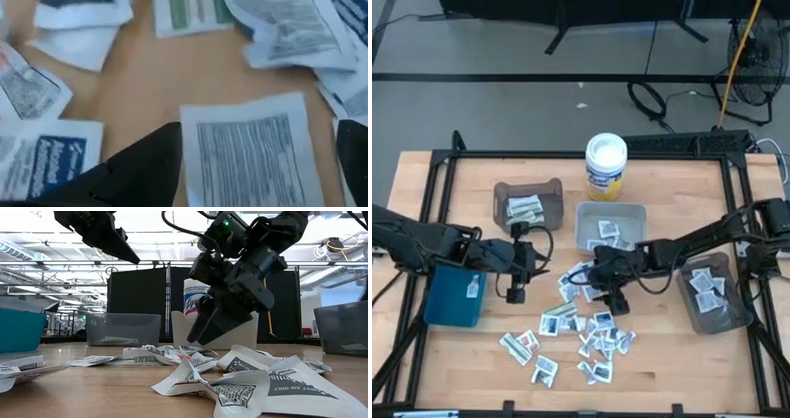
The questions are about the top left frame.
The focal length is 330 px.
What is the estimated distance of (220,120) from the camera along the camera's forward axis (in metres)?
0.130

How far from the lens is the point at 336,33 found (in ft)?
0.417

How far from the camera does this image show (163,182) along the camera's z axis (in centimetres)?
8.9

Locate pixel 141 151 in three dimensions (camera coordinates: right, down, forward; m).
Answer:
(-0.010, 0.012, 0.083)

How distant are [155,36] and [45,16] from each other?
4.8cm

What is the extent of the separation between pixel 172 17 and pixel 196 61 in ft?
0.077

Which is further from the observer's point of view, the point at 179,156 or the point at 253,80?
the point at 253,80

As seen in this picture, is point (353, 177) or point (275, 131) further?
point (275, 131)

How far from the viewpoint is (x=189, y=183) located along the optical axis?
0.411ft

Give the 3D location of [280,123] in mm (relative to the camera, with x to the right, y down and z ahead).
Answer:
(38, 8, 126)

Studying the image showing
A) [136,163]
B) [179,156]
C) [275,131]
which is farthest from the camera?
[275,131]

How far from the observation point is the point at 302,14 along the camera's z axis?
0.134 m

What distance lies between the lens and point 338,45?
12.5 cm

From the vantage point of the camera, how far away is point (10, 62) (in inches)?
5.75

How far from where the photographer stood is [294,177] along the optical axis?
12.0cm

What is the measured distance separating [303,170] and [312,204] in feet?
0.041

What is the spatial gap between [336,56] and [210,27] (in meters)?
0.055

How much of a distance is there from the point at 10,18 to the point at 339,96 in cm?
14.8

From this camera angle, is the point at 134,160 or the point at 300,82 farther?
the point at 300,82

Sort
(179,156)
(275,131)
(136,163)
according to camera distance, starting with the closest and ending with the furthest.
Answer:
(136,163) → (179,156) → (275,131)

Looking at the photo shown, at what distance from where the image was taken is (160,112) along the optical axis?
0.136m

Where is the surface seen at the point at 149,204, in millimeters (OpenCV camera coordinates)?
(-8, 23, 79)
